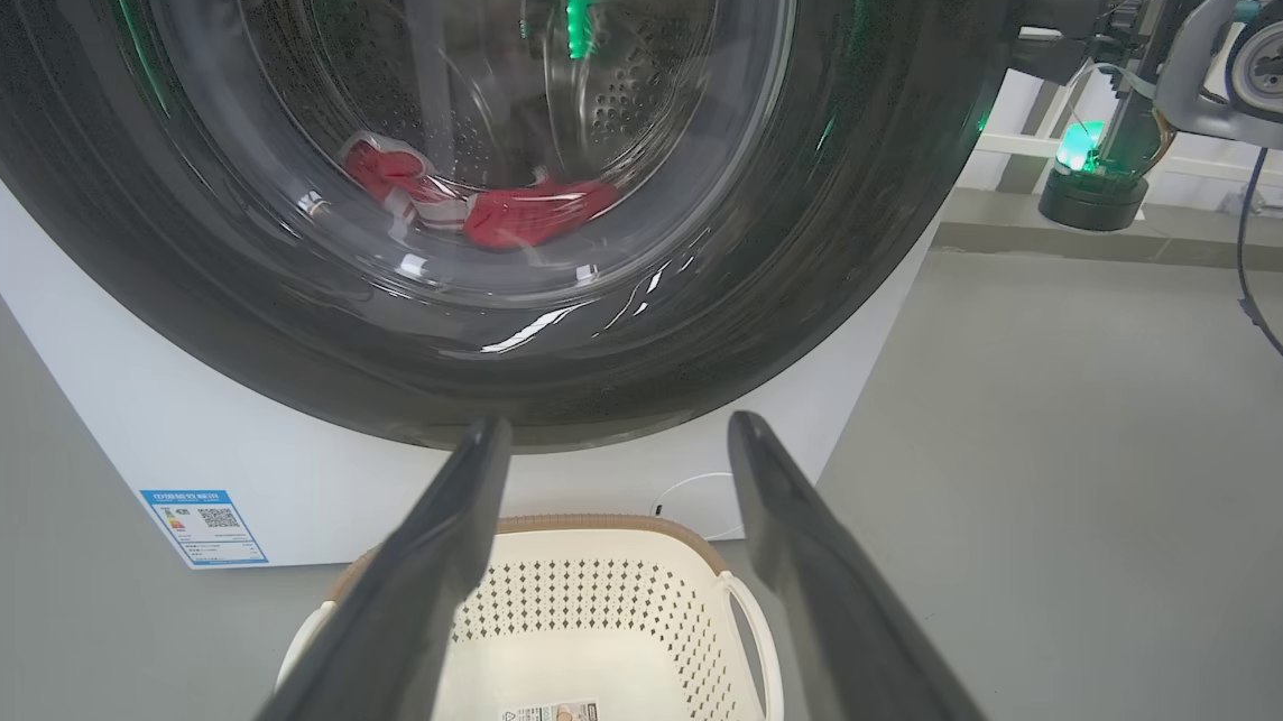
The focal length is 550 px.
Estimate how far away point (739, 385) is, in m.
0.36
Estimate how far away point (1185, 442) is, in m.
0.74
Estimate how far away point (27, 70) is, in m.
0.21
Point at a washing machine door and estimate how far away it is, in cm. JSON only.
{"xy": [182, 287], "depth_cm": 27.7}
